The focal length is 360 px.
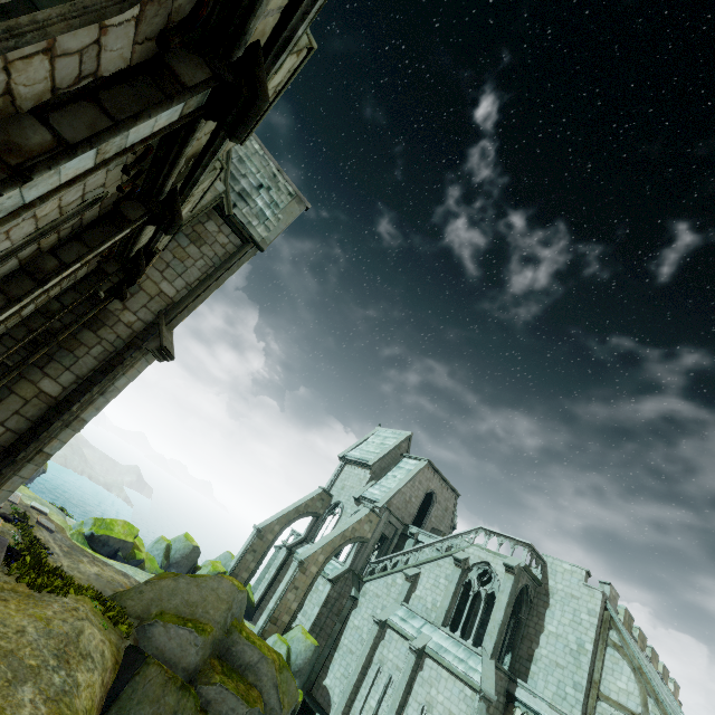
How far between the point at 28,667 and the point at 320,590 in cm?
2103

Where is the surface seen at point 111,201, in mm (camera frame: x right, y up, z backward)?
(-3470, 2195, -5035)

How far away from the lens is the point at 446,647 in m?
20.2

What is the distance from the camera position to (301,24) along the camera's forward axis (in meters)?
3.33

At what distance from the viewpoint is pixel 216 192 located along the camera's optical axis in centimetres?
1345

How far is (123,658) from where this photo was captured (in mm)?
13148

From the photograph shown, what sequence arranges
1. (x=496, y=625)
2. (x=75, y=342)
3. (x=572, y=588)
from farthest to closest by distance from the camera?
(x=572, y=588) → (x=496, y=625) → (x=75, y=342)

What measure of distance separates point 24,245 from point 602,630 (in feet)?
93.7

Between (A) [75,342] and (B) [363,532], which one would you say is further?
(B) [363,532]

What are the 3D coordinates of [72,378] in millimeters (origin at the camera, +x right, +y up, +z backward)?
(-8727, -632, -10930)

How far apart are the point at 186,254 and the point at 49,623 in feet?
42.2

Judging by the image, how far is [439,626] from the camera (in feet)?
70.6

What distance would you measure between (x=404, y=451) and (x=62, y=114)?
37.1 metres

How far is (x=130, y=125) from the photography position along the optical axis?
8.98ft

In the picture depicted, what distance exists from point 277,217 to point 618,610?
103ft

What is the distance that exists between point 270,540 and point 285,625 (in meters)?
7.75

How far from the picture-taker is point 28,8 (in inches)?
72.6

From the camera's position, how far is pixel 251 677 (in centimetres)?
1634

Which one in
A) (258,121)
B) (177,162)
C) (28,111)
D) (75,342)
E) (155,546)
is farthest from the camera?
(155,546)

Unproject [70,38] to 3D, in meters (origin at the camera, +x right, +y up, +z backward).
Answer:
(-1.69, 1.88, -2.11)

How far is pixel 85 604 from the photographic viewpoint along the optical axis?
43.3ft

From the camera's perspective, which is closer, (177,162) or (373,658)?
(177,162)

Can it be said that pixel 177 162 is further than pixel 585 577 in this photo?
No
